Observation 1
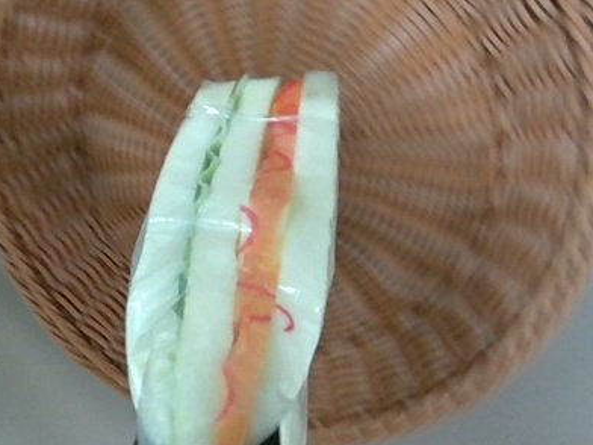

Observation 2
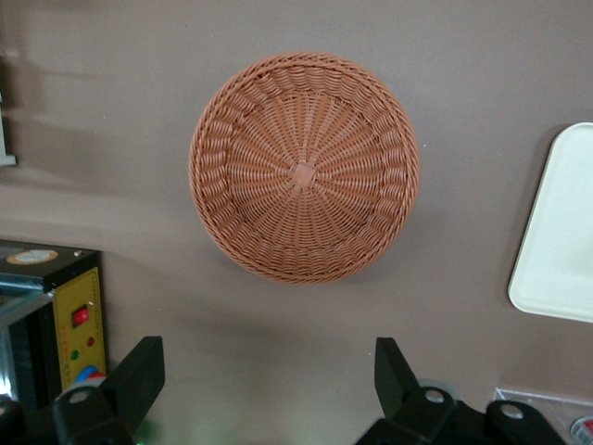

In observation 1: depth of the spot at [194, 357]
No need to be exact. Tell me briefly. Estimated at 135 mm.
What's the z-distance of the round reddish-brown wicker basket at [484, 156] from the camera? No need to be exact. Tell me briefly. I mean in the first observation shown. Its depth is about 284 mm.
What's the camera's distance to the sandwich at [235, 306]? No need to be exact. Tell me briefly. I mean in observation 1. Maybe 142 mm.
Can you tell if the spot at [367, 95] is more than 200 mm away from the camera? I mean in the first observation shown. Yes
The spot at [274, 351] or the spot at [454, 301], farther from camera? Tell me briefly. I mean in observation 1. The spot at [454, 301], it's more distant.
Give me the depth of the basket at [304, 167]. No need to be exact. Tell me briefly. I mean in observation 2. The camera is 492 mm from the basket at [304, 167].
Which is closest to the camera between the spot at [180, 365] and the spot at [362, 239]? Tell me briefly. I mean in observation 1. The closer one is the spot at [180, 365].
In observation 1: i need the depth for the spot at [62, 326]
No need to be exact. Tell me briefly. About 296 mm from the camera.
